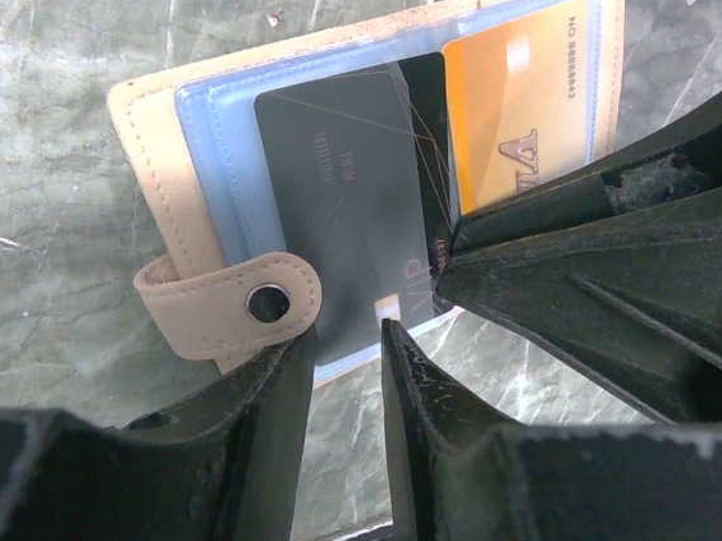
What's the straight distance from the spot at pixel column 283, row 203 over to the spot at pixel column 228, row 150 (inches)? about 0.8 inches
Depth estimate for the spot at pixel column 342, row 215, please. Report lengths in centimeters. about 13.8 centimeters
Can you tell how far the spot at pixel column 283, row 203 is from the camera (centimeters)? about 12.9 centimeters
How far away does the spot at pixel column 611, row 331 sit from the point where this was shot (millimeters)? about 129 millimeters
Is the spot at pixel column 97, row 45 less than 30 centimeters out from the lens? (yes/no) yes
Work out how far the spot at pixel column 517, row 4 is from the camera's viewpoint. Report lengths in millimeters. about 145 millimeters
